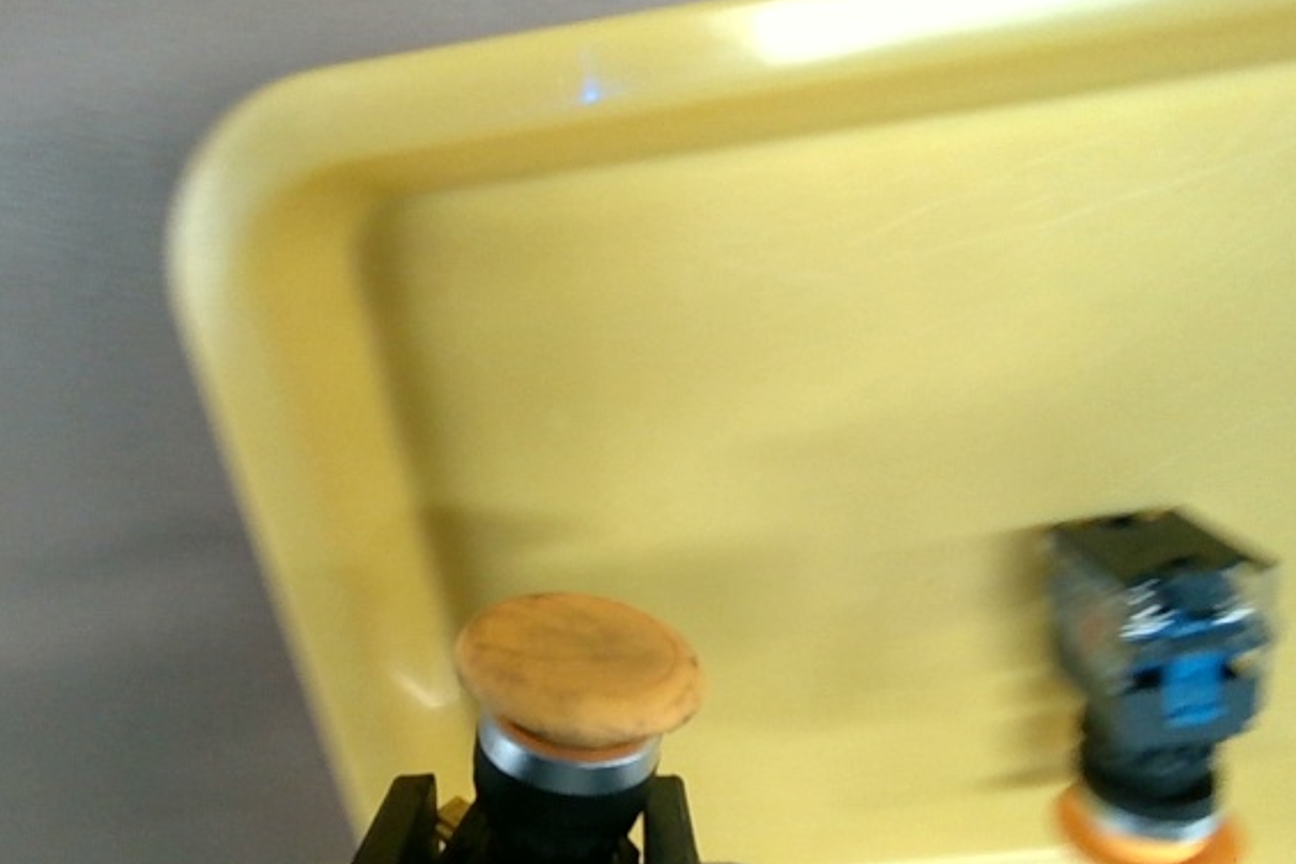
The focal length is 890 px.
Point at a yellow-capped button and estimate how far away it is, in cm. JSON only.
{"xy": [573, 702], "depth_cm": 12.6}
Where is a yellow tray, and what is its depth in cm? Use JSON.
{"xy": [543, 334], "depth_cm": 18.8}
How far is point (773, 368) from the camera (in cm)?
18.9
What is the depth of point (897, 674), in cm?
22.2
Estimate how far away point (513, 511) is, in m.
0.21
